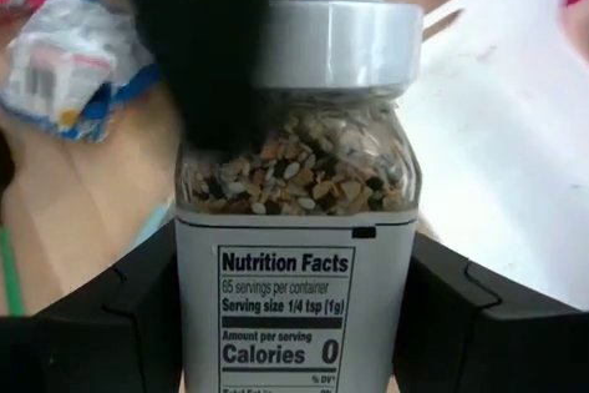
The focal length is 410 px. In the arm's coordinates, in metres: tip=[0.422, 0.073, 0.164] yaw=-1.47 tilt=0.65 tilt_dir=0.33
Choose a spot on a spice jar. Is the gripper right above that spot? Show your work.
Spice jar: pixel (296, 212)
Where the gripper would land: (286, 235)
Error right in the image ≈ 0.005 m
Error up in the image ≈ -0.001 m
Image right, in the arm's axes = (cos(yaw), sin(yaw)) = (cos(-1.47), sin(-1.47)) = (0.101, -0.995)
Image up, in the arm's axes = (-sin(yaw), cos(yaw)) = (0.995, 0.101)
Move = error right × image right + error up × image up = 0.005 × (0.101, -0.995) + (-0.001) × (0.995, 0.101) = (0.000, -0.005) m
Goal = tip + move = (0.422, 0.073) + (0.000, -0.005) = (0.422, 0.068) m
Distance to move = √(0.000² + (-0.005)²) = 0.005 m
Lined up (within 0.02 m)? 0.005 < 0.02, so yes
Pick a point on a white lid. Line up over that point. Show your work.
White lid: pixel (341, 38)
Where the gripper would land: (286, 235)
Error right in the image ≈ 0.012 m
Error up in the image ≈ 0.020 m
Image right, in the arm's axes = (cos(yaw), sin(yaw)) = (cos(-1.47), sin(-1.47)) = (0.101, -0.995)
Image up, in the arm's axes = (-sin(yaw), cos(yaw)) = (0.995, 0.101)
Move = error right × image right + error up × image up = 0.012 × (0.101, -0.995) + 0.020 × (0.995, 0.101) = (0.021, -0.010) m
Goal = tip + move = (0.422, 0.073) + (0.021, -0.010) = (0.443, 0.063) m
Distance to move = √(0.021² + (-0.010)²) = 0.023 m
Lined up before the move (within 0.02 m)? 0.023 ≥ 0.02, so no
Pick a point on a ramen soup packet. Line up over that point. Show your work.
Ramen soup packet: pixel (84, 67)
Where the gripper would land: (286, 235)
Error right in the image ≈ -0.135 m
Error up in the image ≈ 0.117 m
Image right, in the arm's axes = (cos(yaw), sin(yaw)) = (cos(-1.47), sin(-1.47)) = (0.101, -0.995)
Image up, in the arm's axes = (-sin(yaw), cos(yaw)) = (0.995, 0.101)
Move = error right × image right + error up × image up = -0.135 × (0.101, -0.995) + 0.117 × (0.995, 0.101) = (0.103, 0.146) m
Goal = tip + move = (0.422, 0.073) + (0.103, 0.146) = (0.525, 0.219) m
Distance to move = √(0.103² + 0.146²) = 0.179 m
Lined up before the move (within 0.02 m)? 0.179 ≥ 0.02, so no
